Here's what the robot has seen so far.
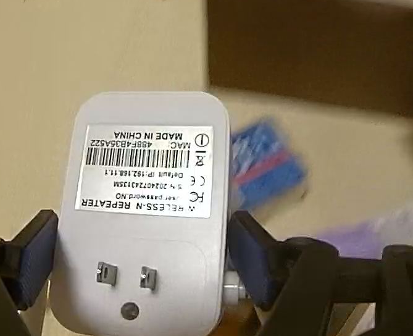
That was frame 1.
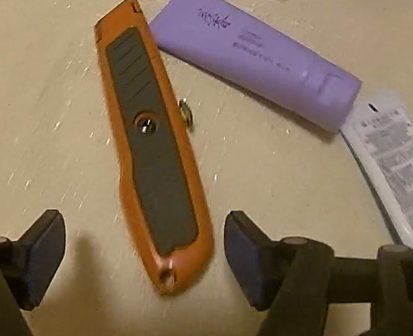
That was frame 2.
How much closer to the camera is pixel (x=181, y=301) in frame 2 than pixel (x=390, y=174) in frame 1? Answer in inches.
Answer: 5.0 inches
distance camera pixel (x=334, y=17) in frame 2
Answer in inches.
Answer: 9.8 inches
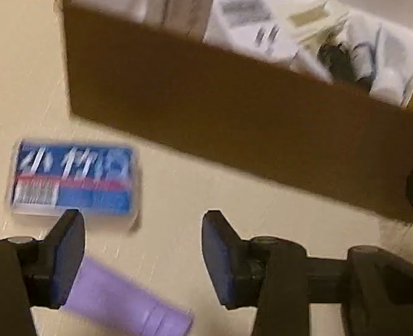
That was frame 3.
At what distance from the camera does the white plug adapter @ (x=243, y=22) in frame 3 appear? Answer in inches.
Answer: 14.9 inches
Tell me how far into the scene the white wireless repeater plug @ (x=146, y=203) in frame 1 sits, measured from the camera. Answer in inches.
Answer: 5.4 inches
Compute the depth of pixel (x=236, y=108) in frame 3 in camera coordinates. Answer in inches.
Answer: 11.2 inches
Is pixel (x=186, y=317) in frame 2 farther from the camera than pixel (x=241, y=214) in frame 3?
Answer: nope
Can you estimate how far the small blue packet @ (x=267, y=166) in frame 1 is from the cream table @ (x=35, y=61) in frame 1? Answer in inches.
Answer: 8.4 inches
